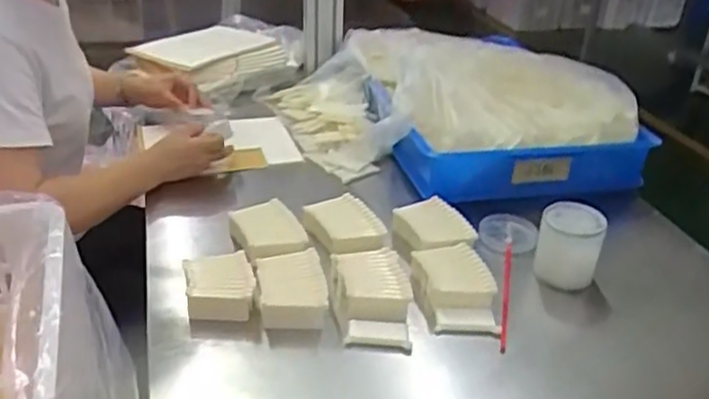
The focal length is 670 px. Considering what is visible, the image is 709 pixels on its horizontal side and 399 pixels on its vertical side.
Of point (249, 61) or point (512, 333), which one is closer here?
point (512, 333)

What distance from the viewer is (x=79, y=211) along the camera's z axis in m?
1.013

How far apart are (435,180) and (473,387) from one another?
16.87 inches

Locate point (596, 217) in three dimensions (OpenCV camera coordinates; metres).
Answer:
(0.317, 0.024, 0.878)

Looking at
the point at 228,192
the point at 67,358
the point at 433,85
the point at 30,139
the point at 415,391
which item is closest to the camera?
the point at 67,358

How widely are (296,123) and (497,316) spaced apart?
2.170 ft

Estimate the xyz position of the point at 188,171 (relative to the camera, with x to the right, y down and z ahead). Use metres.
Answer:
(-0.283, -0.048, 1.147)

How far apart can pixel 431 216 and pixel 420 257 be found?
136mm

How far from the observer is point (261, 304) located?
811 mm

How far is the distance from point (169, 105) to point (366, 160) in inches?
18.35

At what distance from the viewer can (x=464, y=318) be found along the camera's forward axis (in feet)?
2.723

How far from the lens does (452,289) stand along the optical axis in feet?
2.815

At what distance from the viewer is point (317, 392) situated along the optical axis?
77.7cm

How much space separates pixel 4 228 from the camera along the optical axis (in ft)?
2.495

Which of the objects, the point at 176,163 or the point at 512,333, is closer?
the point at 512,333

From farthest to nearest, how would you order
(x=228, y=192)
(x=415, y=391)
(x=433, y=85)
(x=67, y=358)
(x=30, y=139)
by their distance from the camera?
(x=228, y=192) > (x=433, y=85) > (x=30, y=139) > (x=415, y=391) > (x=67, y=358)

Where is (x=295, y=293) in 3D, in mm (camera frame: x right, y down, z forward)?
(-72, 115, 825)

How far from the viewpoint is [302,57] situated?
169.7cm

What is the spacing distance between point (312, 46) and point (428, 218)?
2.243ft

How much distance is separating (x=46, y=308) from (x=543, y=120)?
2.629 feet

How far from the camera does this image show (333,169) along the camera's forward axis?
1.199 metres

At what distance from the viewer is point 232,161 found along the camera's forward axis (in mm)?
1179

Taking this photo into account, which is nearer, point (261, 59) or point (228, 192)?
point (228, 192)
